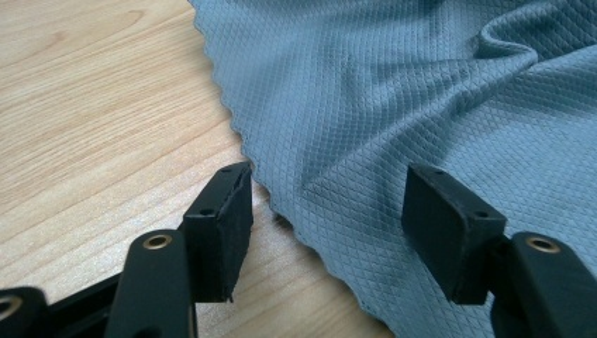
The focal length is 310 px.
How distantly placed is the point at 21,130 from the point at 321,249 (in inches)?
5.35

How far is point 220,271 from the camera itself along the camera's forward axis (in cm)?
6.9

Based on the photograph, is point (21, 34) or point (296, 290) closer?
point (296, 290)

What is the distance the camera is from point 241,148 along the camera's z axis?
108 millimetres

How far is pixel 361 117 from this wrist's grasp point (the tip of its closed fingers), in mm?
30

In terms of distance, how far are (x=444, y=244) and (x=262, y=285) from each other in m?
0.056

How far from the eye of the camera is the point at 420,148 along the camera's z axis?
0.339 ft

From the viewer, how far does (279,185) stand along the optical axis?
0.099 metres

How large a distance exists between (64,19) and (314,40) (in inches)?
5.52

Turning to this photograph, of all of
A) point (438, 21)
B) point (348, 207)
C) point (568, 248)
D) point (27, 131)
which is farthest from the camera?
point (438, 21)

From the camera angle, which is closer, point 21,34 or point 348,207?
point 348,207

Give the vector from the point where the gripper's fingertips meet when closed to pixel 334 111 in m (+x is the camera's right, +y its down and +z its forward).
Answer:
(0.004, -0.030, 0.005)

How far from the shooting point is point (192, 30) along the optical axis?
163 millimetres

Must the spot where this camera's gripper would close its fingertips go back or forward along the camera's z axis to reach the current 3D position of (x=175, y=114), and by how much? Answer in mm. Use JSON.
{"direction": "forward", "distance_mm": 20}

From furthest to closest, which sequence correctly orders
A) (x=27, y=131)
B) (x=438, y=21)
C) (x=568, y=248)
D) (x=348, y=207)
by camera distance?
(x=438, y=21)
(x=27, y=131)
(x=348, y=207)
(x=568, y=248)

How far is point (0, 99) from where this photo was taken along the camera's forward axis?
13.7cm

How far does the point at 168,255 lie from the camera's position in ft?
0.199

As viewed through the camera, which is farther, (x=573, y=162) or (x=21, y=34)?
(x=21, y=34)

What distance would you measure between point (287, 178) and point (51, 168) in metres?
0.096

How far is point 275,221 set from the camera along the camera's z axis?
97 mm

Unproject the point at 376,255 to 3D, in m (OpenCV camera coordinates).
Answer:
(0.022, 0.025, 0.088)

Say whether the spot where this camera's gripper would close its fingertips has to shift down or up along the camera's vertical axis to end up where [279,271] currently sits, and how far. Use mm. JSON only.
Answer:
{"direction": "down", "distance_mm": 26}

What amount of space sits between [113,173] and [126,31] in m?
0.090

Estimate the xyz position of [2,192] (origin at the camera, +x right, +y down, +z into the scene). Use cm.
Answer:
(-11.1, 0.9, 11.4)

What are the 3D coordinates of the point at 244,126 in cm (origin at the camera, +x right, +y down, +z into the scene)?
(-2.1, -1.6, 11.5)

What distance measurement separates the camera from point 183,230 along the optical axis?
0.223ft

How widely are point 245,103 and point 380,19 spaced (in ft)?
0.302
